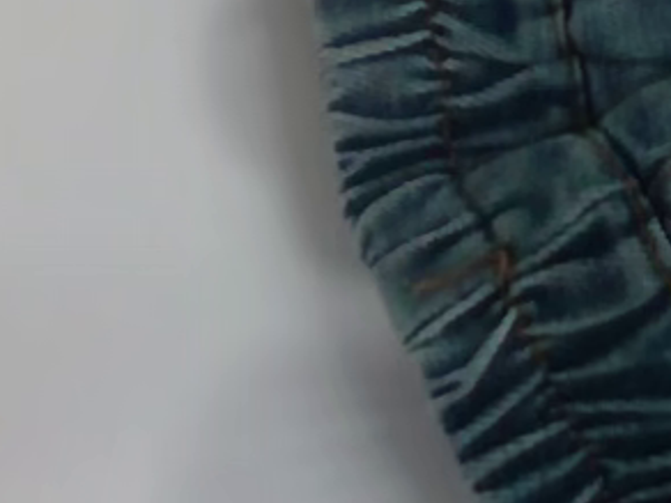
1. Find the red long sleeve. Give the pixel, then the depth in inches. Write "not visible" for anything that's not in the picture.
not visible
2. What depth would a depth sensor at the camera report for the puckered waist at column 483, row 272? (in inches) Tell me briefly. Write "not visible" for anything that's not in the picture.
The range from the camera to the puckered waist at column 483, row 272 is 9.3 in.
